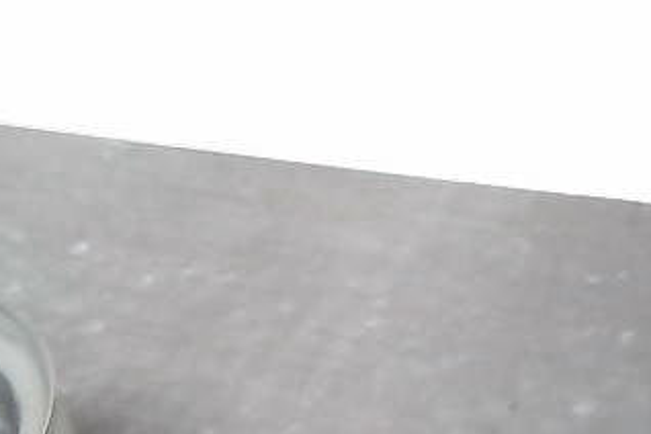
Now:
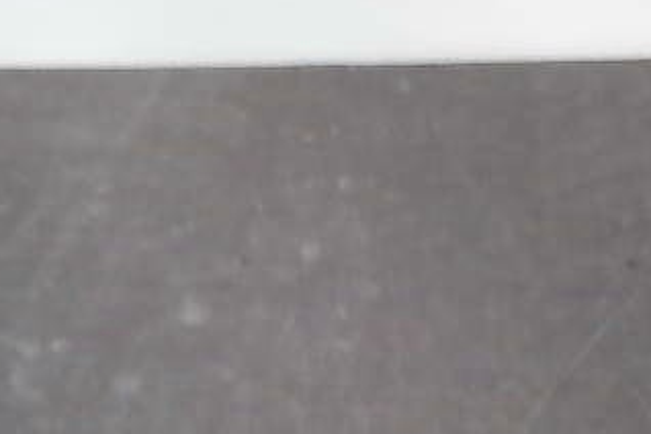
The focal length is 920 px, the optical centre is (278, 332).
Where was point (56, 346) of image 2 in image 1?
out of view
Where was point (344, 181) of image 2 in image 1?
[628, 335]
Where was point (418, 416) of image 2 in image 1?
out of view
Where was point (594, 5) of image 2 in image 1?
out of view
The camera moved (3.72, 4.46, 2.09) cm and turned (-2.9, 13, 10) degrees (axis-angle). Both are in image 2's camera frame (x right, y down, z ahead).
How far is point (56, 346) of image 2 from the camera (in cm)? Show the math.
Match in image 1: out of view, so can't triangulate
Depth by eye ≈ 49.9 cm
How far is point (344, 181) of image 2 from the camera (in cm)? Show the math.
Match in image 1: (628, 335)
Lens distortion: small
Corrected for the turn = (628, 335) rotated by (2.9, -13, -10) degrees = (398, 250)
Disparity in y = 250 - 181 = 69 px
Pixels from centre = 250 - 332 = -82 px
Depth = (focal length × move down - pixels from centre × move ahead) / disparity = (920 × 4.46 - (-82) × 2.09) / 69 = (4103.2 - (-171.38)) / 69 = 4274.58 / 69 = 62.0 cm
